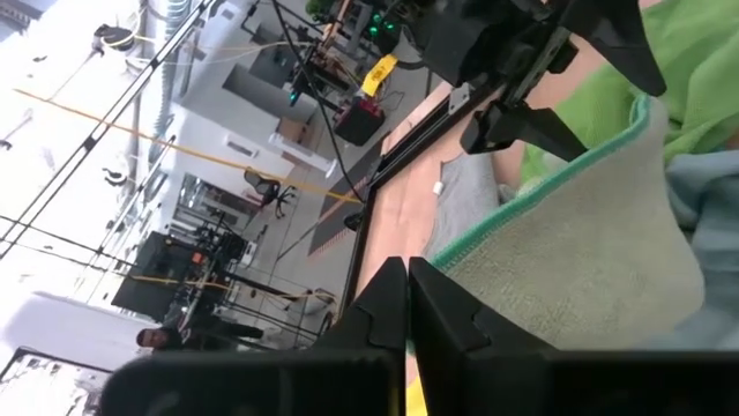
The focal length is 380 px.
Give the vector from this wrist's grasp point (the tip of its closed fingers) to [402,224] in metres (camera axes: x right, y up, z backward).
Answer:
(0.045, -0.005, -0.584)

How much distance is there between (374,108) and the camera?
4127mm

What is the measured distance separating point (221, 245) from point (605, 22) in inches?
201.80

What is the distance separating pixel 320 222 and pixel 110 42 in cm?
289.3

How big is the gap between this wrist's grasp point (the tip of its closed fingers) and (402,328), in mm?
44

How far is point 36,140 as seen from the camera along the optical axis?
11.024 ft

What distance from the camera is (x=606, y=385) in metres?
0.036

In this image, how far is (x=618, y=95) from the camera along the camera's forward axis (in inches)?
13.39

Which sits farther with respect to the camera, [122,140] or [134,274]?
[122,140]

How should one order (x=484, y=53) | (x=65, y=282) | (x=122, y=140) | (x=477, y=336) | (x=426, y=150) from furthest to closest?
(x=122, y=140)
(x=65, y=282)
(x=426, y=150)
(x=484, y=53)
(x=477, y=336)

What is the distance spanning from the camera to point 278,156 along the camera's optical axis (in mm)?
5323

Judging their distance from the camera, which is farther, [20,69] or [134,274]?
[20,69]

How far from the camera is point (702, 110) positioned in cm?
27.8

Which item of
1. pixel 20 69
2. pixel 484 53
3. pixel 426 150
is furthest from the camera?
pixel 20 69

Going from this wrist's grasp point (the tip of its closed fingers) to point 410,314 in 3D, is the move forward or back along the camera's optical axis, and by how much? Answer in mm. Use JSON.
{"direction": "back", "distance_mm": 19}

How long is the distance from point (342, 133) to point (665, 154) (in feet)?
13.610

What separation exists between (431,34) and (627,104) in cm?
20.9

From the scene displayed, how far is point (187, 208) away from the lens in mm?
4840

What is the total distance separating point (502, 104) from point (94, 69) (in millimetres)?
4774

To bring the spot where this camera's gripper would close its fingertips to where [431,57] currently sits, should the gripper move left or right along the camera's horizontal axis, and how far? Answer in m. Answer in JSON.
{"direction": "right", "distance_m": 0.031}

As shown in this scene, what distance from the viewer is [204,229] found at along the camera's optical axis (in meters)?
4.864

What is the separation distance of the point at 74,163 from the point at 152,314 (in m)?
2.059

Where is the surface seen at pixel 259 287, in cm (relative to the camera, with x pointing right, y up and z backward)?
(-102.7, -68.3, -338.6)

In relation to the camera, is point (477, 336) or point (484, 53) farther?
point (484, 53)

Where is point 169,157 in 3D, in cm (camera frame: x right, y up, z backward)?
(-262.8, 69.8, -480.6)

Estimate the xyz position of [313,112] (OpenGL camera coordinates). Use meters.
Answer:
(-0.819, 1.374, -5.191)

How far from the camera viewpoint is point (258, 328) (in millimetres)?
3004
